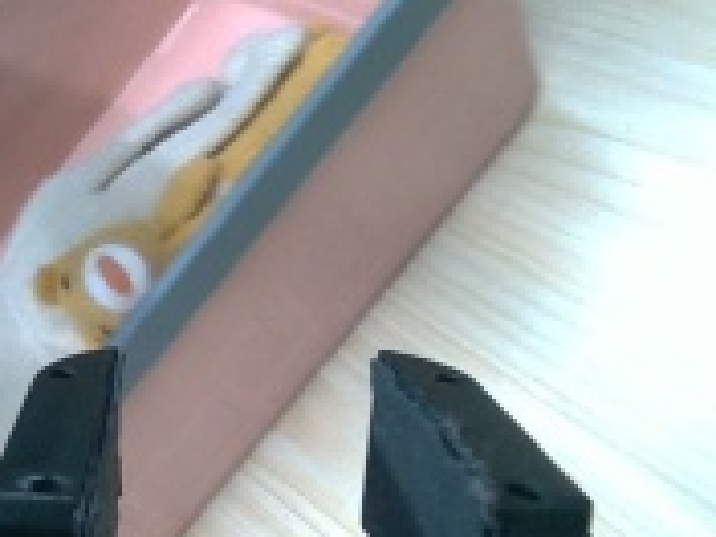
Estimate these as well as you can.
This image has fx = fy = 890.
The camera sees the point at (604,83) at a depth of 0.305m.
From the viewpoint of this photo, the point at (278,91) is 0.314m away.
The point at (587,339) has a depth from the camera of 0.264m.
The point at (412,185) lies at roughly 0.274m from the camera.
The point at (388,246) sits 0.281m from the camera.
